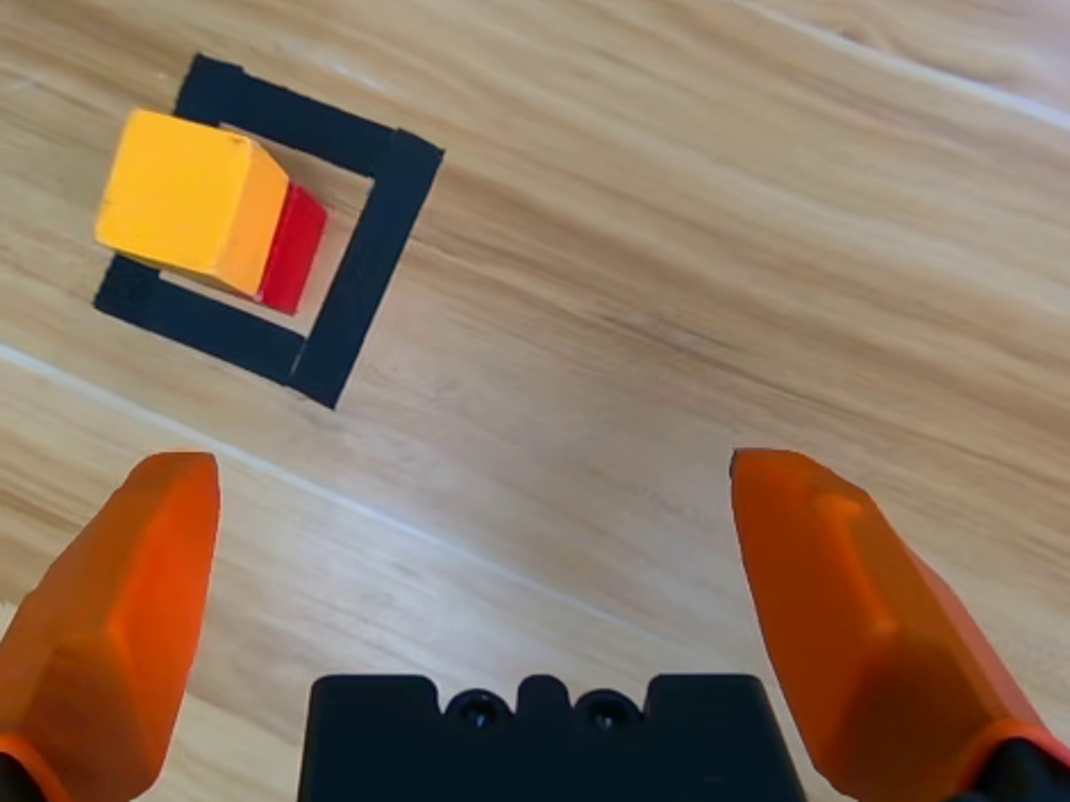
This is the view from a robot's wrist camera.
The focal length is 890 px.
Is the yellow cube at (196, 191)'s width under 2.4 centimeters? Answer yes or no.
no
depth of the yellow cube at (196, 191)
That's 24.9 centimeters.
